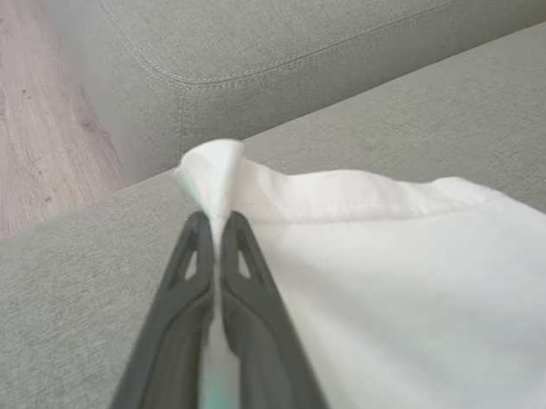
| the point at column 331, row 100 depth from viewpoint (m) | 0.43 |
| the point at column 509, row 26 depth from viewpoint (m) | 0.53 |
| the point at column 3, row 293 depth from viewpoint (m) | 0.20 |
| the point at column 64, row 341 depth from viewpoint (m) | 0.18 |
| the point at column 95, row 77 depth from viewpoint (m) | 0.50 |
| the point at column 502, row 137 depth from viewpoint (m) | 0.27 |
